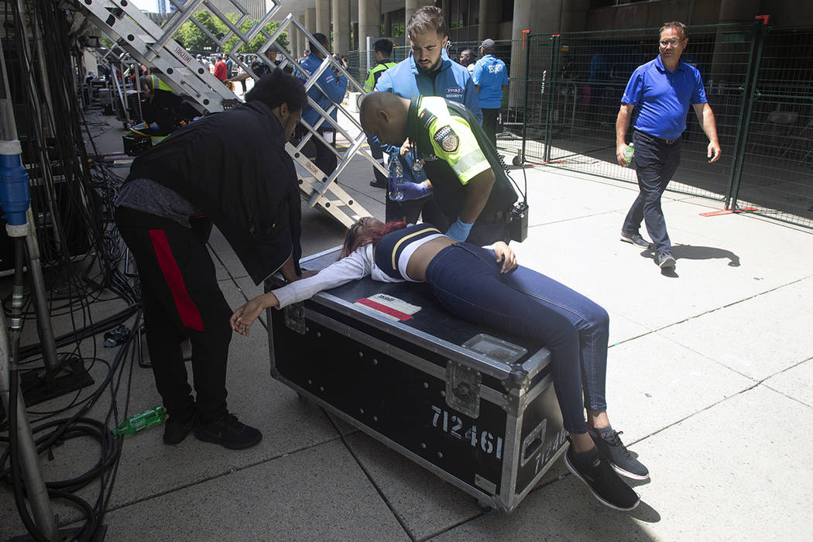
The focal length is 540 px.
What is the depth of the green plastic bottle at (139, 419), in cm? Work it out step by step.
Edges: (114, 432), (165, 412)
True size ≈ 29.2 cm
Size in the image = √((165 − 114)² + (432 − 412)²) = 55 px
Depth = focal length × true size / size in the image = 540 × 29.2 / 55 = 286.7 cm
